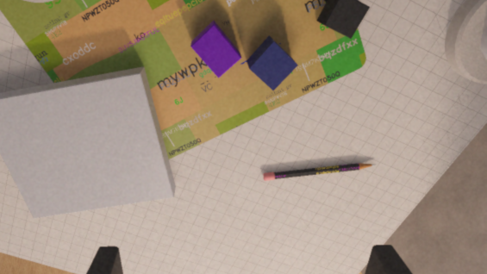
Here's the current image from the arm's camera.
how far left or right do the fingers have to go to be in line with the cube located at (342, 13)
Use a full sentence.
The left/right displacement of the cube located at (342, 13) relative to the tool tip is 0.101 m right.
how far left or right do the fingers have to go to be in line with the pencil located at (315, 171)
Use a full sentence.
The left/right displacement of the pencil located at (315, 171) relative to the tool tip is 0.107 m right.
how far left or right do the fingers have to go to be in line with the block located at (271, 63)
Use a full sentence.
The left/right displacement of the block located at (271, 63) relative to the tool tip is 0.044 m right.
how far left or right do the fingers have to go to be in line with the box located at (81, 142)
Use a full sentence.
The left/right displacement of the box located at (81, 142) relative to the tool tip is 0.143 m left.
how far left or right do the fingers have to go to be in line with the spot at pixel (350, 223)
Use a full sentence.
The left/right displacement of the spot at pixel (350, 223) relative to the tool tip is 0.164 m right.
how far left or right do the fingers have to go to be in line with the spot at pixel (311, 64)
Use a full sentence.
The left/right displacement of the spot at pixel (311, 64) relative to the tool tip is 0.088 m right.
